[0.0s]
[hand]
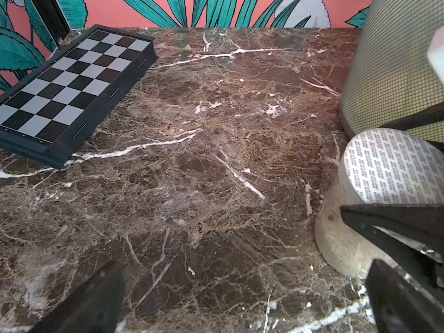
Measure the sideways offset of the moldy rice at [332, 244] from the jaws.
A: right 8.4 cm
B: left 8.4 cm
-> A
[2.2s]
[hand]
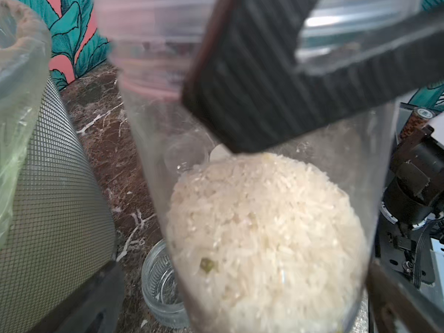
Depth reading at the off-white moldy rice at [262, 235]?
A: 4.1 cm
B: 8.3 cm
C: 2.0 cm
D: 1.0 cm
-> B
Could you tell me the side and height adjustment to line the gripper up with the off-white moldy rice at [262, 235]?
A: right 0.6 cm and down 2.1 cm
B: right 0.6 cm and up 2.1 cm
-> B
